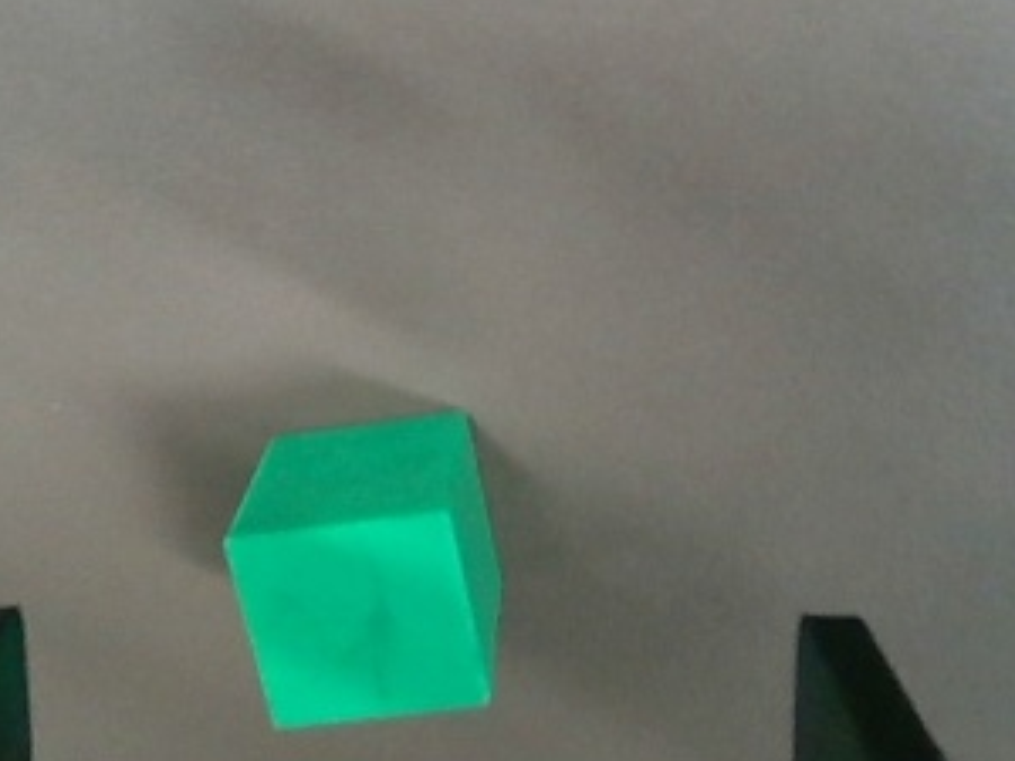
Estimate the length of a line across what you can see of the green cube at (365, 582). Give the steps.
True span ≈ 4.6 cm
Opposite edges: (342, 426), (385, 717)
Span in pixels = √((385 − 342)² + (717 − 426)²) = 294 px
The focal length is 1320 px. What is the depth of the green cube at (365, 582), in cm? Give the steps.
Distance = focal length × true span ÷ span in pixels = 1320 × 4.6 ÷ 294 = 20.7 cm
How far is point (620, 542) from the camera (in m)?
0.22
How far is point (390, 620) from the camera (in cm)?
18.9
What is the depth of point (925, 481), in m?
0.22
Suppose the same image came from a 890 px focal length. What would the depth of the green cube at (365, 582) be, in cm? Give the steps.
Distance = focal length × true span ÷ span in pixels = 890 × 4.6 ÷ 294 = 13.9 cm
